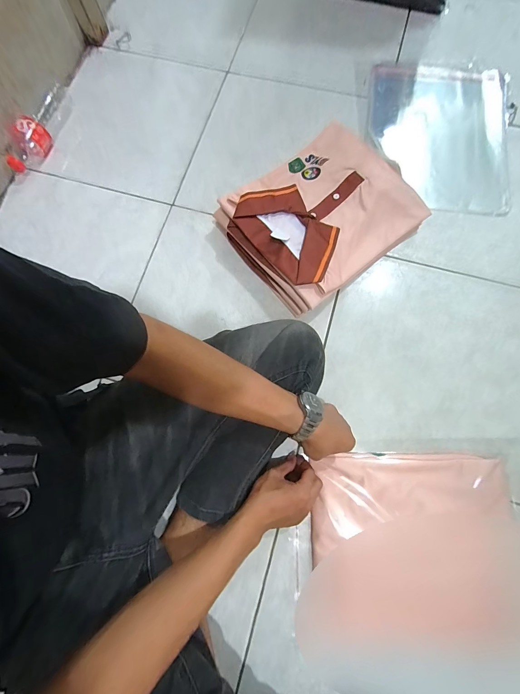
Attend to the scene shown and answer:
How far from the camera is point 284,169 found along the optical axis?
1.983 feet

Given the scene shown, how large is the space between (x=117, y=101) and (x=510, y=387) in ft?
3.535

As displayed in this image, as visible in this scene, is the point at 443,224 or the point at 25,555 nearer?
the point at 25,555

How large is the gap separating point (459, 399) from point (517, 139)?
2.109 feet

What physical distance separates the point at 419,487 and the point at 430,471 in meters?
0.034

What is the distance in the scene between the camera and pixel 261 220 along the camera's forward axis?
0.534 meters

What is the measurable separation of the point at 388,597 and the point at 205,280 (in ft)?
2.072

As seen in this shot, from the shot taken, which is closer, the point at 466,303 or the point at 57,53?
the point at 466,303

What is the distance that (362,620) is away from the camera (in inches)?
17.53

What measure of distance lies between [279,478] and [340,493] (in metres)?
0.116

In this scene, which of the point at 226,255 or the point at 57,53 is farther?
the point at 57,53

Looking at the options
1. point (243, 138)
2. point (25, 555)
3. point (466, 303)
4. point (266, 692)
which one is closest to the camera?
point (25, 555)

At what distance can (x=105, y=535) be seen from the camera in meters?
0.364

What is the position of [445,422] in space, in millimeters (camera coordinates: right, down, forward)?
(333, 135, 521)

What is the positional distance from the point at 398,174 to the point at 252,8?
26.31 inches

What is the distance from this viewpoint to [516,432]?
20.45 inches

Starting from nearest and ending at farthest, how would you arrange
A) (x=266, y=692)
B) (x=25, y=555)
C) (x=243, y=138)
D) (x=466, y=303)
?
1. (x=25, y=555)
2. (x=266, y=692)
3. (x=466, y=303)
4. (x=243, y=138)

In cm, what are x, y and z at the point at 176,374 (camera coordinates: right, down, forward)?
(-9.3, 3.0, 32.4)

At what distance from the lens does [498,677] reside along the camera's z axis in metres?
0.407

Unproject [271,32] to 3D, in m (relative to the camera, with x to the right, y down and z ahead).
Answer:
(0.028, -0.802, 0.740)

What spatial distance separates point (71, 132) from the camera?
712mm

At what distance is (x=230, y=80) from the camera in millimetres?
716

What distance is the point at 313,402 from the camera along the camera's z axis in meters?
0.404
